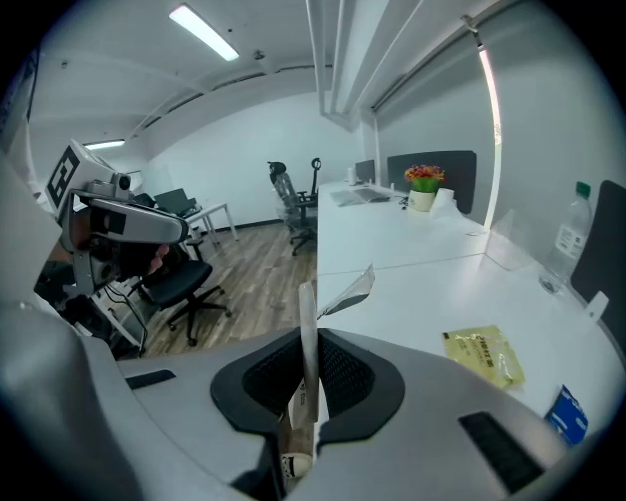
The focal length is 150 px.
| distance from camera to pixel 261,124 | 2.35 m. |
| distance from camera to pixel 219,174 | 2.77 m. |
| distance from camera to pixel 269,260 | 1.91 m. |
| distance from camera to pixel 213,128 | 2.31 m. |
